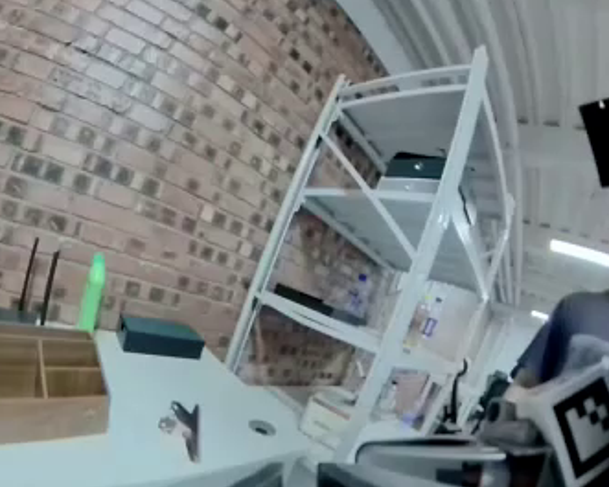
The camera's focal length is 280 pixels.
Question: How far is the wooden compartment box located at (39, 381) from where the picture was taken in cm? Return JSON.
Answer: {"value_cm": 26.1}

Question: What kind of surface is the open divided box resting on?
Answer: A white tabletop.

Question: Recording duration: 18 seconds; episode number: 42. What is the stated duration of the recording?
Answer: 18 seconds.

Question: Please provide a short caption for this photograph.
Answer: Workshop desk beside a tall white shelving unit

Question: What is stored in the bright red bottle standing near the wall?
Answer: The bottle is bright green, not red; its contents cannot be determined.

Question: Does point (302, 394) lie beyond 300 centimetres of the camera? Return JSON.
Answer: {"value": false}

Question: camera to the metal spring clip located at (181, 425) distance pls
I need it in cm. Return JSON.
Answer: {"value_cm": 39.5}

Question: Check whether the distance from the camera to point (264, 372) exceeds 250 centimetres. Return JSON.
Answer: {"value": false}

